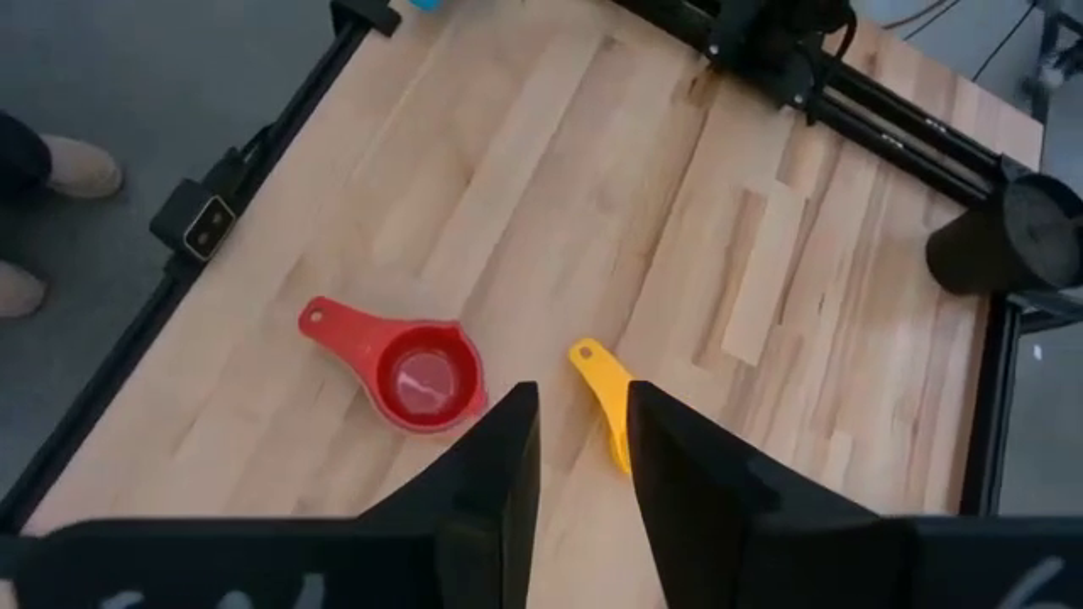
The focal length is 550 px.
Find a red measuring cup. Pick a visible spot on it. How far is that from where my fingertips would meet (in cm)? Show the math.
Where the fingertips would meet: at (588, 401), depth ≈ 10.9 cm
Red measuring cup: at (415, 362), depth ≈ 42.7 cm
Ahead = object depth − fingertip depth = 42.7 − 10.9 = 31.8 cm
Right of the fingertips ≈ -10.3 cm
Down from the fingertips ≈ 2.4 cm
Straight-line distance = √(ahead² + right² + down²) = √(31.8² + (-10.3)² + 2.4²) = 33.5 cm
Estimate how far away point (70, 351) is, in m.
1.11
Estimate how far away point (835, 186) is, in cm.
60.4
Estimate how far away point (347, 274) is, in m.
0.45
